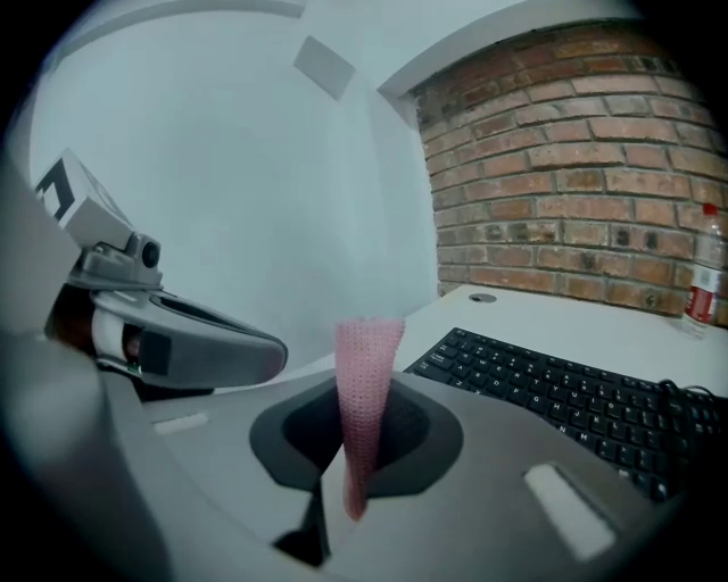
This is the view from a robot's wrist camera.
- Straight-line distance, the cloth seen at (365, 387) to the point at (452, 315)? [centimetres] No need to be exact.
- Looks like 30cm.
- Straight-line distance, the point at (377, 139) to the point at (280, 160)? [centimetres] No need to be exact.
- Looks like 28cm.
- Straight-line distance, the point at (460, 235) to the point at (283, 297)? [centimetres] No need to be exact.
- Looks like 54cm.
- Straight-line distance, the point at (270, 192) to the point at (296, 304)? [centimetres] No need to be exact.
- Looks like 32cm.
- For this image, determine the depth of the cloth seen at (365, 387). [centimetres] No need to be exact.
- Estimated at 7cm.
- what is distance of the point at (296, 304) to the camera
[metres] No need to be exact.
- Around 0.47m.
